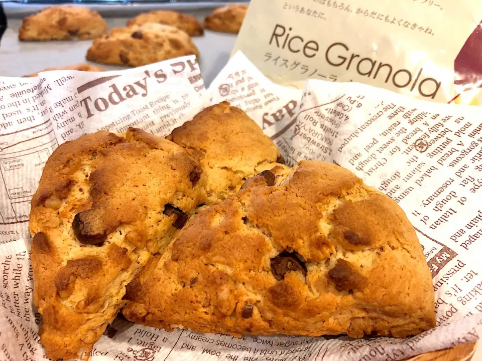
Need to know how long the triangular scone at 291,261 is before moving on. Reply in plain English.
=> It's 9.6 cm long.
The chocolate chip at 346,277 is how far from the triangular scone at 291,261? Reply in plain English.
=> 1.8 cm
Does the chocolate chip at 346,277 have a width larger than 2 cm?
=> nope
